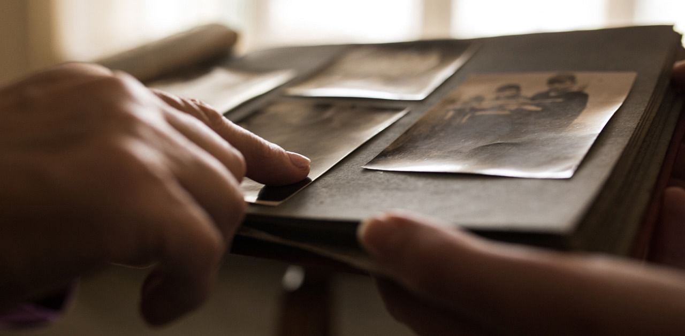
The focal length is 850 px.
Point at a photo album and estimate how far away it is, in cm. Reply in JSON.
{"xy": [455, 137], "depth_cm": 37.9}
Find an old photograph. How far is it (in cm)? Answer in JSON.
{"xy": [510, 125], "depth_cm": 38.0}
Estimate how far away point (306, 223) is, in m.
0.315
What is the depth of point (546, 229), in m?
0.273
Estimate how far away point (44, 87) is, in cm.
31.5
